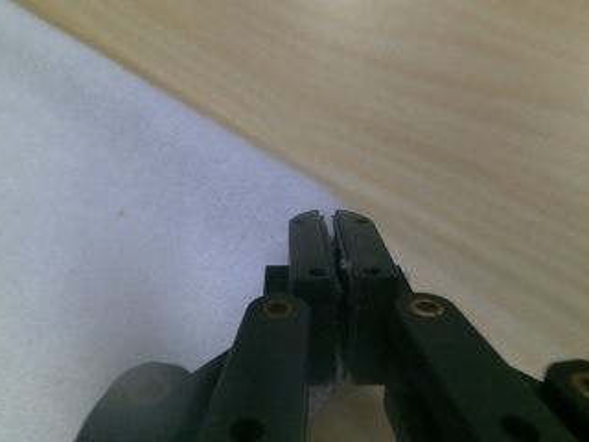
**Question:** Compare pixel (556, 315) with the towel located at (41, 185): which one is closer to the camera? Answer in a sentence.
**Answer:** Between the towel located at (41, 185) and pixel (556, 315), the nearer to the camera turns out to be pixel (556, 315).

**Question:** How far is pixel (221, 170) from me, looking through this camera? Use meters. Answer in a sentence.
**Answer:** In camera coordinates, pixel (221, 170) has a depth of 0.134 m.

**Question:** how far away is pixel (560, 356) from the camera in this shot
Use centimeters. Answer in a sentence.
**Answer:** The camera is separated from pixel (560, 356) by 10.9 cm.

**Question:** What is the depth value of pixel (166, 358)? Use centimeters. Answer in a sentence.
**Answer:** Measured from the camera, pixel (166, 358) is 9.8 cm away.

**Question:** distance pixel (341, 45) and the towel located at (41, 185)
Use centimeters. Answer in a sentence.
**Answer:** From pixel (341, 45) to the towel located at (41, 185) it is 13.0 cm.

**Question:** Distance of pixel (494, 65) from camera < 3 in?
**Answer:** no

